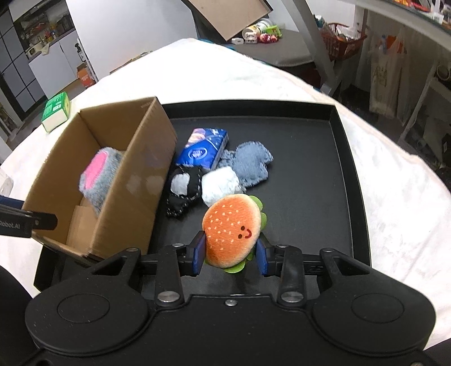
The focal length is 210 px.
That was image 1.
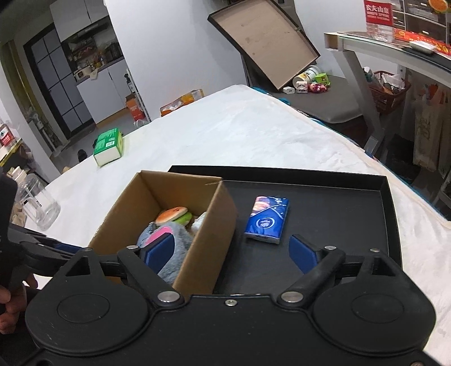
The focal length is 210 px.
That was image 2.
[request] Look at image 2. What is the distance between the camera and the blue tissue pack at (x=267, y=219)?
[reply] Relative to the camera, the blue tissue pack at (x=267, y=219) sits at a depth of 27.2 centimeters.
